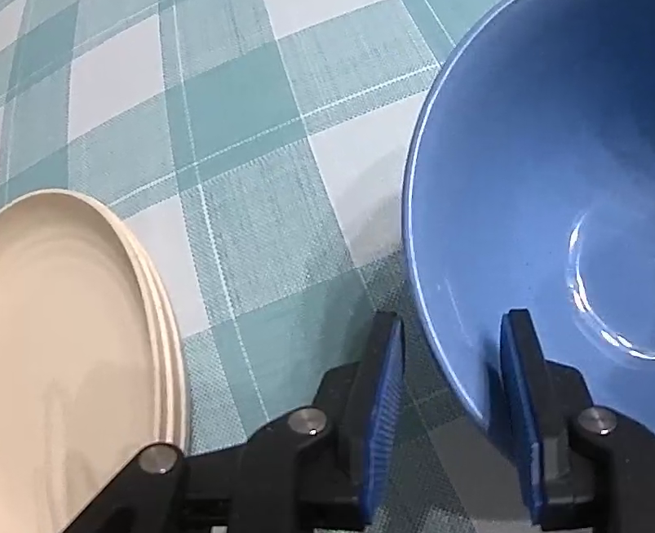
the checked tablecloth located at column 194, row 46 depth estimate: 28.6 centimeters
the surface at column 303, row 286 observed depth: 22.5 centimeters
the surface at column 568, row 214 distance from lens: 16.4 centimeters
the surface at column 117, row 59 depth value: 30.1 centimeters
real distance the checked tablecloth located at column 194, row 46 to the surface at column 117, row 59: 6.3 centimeters
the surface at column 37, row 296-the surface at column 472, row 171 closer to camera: the surface at column 472, row 171
